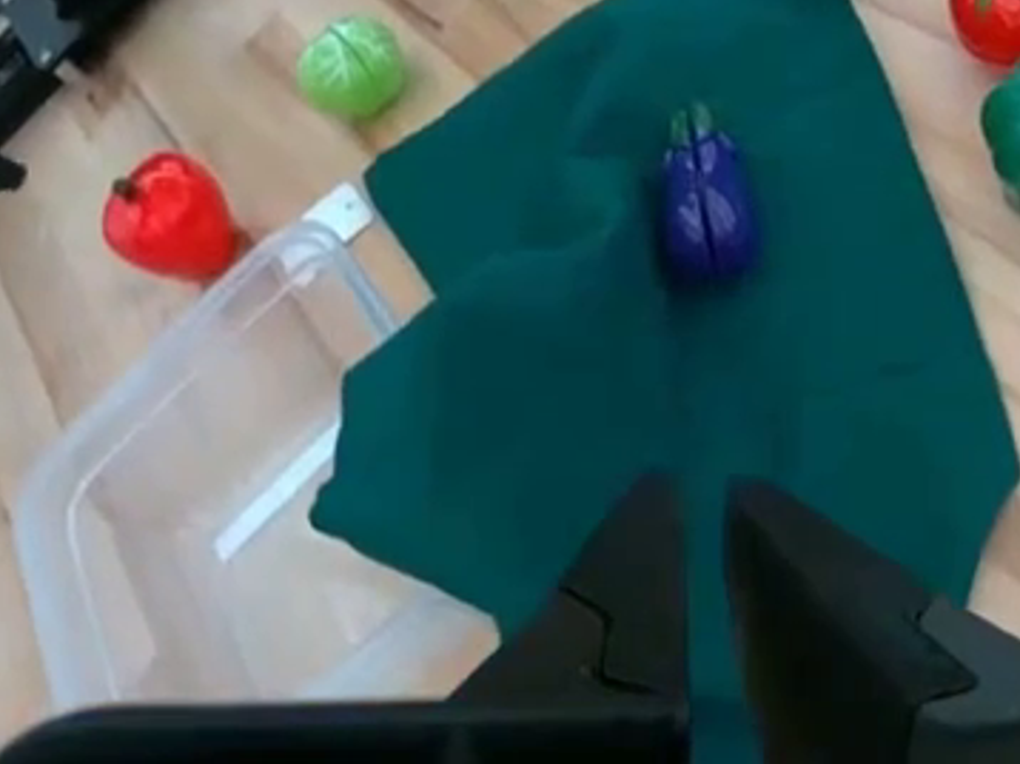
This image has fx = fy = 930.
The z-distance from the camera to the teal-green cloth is 29 centimetres.
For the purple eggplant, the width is 3 centimetres.
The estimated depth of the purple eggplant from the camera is 32 centimetres.
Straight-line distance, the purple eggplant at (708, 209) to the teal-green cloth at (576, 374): 8 centimetres.
